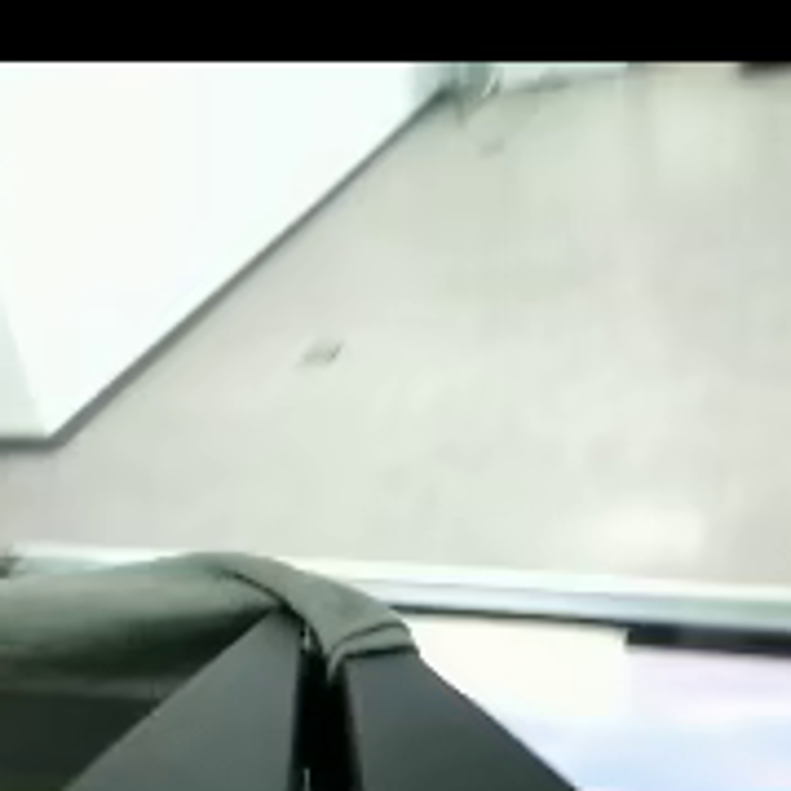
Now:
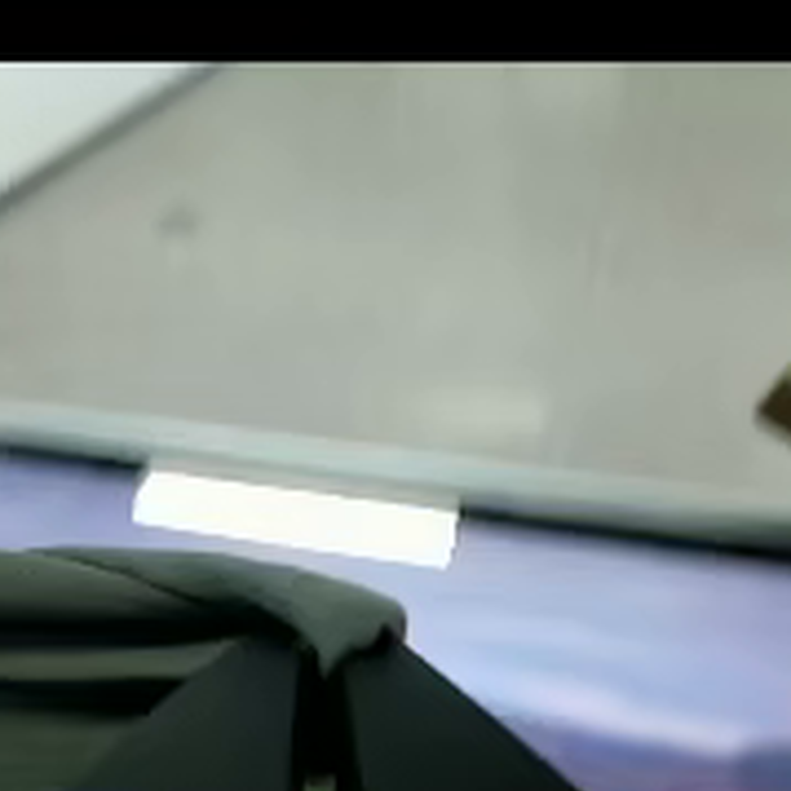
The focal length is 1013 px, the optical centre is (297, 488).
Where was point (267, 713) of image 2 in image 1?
on the gripper
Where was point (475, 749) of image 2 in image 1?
on the gripper
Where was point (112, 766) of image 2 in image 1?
on the gripper
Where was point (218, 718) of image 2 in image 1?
on the gripper
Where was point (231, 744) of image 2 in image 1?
on the gripper
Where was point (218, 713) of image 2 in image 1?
on the gripper
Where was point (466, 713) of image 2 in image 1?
on the gripper
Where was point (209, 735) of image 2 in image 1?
on the gripper
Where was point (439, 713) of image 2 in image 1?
on the gripper
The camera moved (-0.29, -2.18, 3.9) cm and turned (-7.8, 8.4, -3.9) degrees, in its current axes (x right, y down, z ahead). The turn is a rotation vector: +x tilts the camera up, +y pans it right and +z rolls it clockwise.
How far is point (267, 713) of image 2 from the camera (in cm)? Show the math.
In image 1: it moves with the camera, so can't triangulate
Depth by eye ≈ 11.9 cm
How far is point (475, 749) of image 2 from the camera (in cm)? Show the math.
In image 1: it moves with the camera, so can't triangulate
Depth by eye ≈ 11.0 cm
